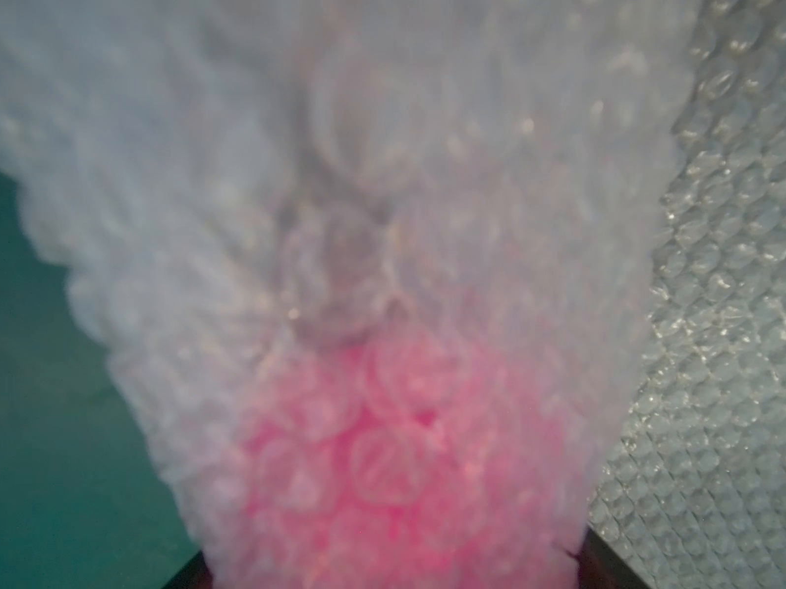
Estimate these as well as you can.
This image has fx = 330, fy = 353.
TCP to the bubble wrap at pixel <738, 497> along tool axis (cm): 2.0
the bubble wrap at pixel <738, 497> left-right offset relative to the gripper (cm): right by 13.1
